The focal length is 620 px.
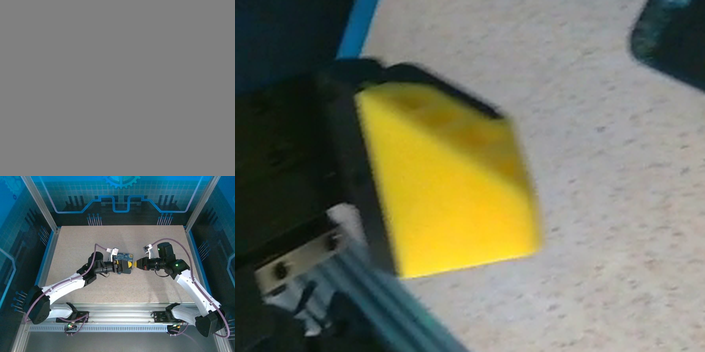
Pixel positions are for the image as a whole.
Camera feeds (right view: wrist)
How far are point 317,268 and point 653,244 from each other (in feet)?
1.39

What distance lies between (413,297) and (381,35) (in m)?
0.30

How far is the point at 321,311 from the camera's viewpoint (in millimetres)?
662

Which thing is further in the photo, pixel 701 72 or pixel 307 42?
pixel 307 42

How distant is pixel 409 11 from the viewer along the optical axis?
2.138 feet

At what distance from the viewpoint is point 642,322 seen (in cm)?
36.6

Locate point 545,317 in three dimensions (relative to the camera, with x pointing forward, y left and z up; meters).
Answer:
(0.425, -0.052, -0.098)

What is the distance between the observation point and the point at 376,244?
0.613 ft

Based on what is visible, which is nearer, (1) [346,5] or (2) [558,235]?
(2) [558,235]

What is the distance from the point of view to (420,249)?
0.17 metres

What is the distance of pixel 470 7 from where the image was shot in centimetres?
56.8

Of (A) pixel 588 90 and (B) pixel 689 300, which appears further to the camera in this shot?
(A) pixel 588 90

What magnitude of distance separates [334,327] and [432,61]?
0.29 meters

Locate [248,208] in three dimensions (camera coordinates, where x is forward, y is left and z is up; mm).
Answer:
(170, 61, -9)

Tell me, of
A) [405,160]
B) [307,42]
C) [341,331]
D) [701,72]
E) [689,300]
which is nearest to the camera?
[405,160]

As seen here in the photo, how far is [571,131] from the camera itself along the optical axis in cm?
44.2

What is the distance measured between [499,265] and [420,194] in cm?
31.6

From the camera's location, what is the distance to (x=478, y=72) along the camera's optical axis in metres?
0.54

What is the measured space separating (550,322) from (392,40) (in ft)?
1.23

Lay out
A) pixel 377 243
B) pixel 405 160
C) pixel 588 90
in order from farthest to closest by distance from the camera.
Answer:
pixel 588 90 > pixel 377 243 > pixel 405 160

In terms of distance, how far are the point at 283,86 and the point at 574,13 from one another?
330 millimetres

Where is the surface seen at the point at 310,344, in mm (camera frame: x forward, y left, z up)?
(517, 135, -142)

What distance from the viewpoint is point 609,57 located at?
42.8 cm
